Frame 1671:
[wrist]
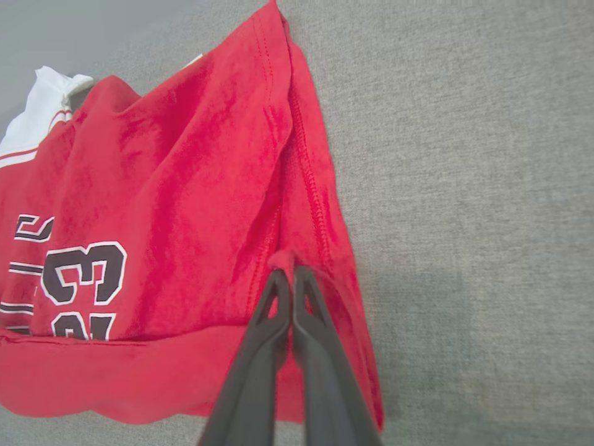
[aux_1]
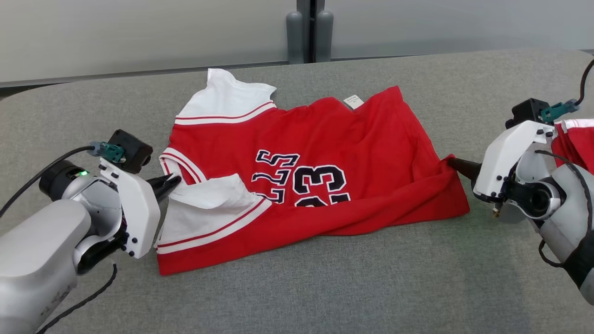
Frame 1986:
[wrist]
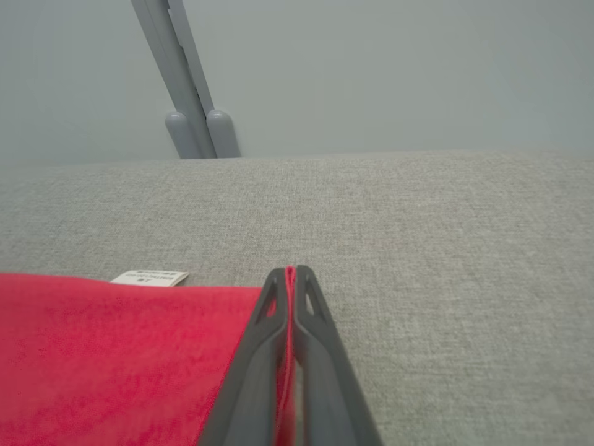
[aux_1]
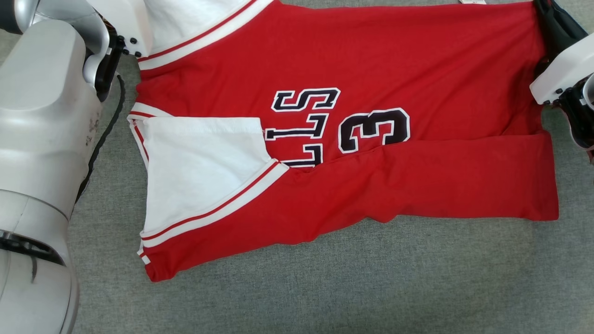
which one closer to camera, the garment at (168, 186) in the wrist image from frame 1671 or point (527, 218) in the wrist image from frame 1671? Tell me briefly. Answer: Point (527, 218) in the wrist image from frame 1671, I think.
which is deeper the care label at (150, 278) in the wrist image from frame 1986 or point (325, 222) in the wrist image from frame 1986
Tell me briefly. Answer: My answer is point (325, 222) in the wrist image from frame 1986.
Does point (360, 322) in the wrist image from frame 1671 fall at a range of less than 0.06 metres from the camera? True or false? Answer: false
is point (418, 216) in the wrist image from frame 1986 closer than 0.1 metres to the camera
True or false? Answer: false
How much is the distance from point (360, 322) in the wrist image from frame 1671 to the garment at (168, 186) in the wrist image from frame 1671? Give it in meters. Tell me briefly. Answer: My estimate is 0.130 metres.
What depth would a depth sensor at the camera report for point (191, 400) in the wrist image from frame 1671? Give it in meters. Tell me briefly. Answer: That's 0.141 metres.
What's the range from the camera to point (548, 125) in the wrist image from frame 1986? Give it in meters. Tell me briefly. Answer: 0.456 metres, roughly.
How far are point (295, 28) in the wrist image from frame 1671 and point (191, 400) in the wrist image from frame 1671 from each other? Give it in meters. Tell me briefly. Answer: It's about 0.222 metres.
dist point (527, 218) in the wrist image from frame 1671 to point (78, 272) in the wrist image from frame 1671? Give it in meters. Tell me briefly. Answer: roughly 0.258 metres
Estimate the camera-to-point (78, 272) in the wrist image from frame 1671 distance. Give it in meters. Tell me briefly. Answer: 0.202 metres, roughly.
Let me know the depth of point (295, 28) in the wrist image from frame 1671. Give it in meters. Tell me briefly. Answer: Point (295, 28) in the wrist image from frame 1671 sits about 0.198 metres away.
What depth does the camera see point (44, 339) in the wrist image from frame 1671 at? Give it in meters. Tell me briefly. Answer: 0.191 metres.
